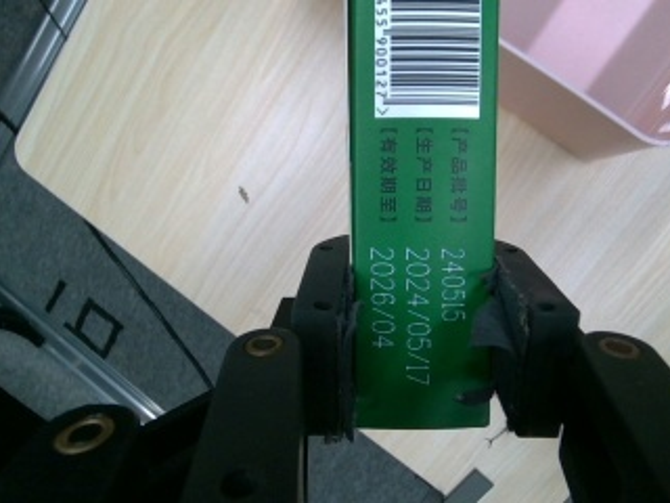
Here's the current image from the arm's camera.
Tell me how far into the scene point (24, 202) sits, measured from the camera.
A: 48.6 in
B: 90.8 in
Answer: A
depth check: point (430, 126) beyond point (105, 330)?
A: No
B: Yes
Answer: A
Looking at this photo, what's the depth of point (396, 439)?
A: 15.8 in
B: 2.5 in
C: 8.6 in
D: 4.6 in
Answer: A
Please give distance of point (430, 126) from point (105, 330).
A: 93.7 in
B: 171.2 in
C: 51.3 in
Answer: C
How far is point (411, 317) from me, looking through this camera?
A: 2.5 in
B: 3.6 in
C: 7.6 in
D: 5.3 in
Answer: B
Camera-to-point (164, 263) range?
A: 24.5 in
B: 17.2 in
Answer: B
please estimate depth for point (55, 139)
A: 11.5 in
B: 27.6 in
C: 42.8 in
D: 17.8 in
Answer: D
